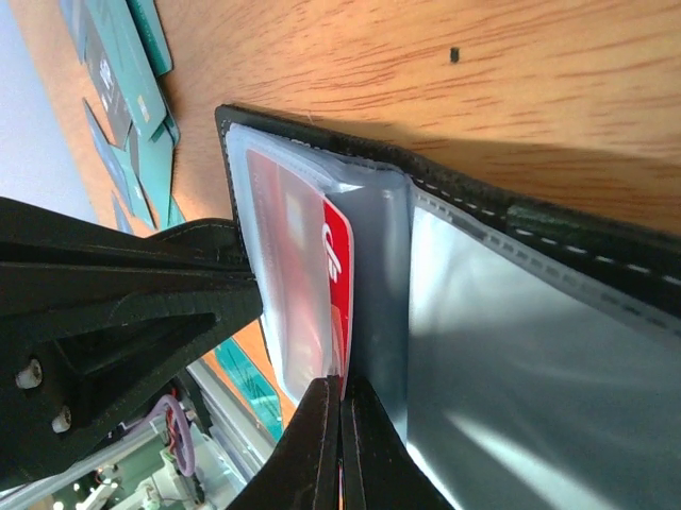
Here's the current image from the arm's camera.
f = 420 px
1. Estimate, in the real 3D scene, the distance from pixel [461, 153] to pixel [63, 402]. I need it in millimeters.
Approximately 120 millimeters.
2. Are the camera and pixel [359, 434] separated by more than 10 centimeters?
No.
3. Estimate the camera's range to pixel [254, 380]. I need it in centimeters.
The camera is 21.5 centimeters from pixel [254, 380].
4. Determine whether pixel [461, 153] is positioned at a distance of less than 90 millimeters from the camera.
Yes.
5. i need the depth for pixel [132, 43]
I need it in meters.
I'd estimate 0.158 meters.
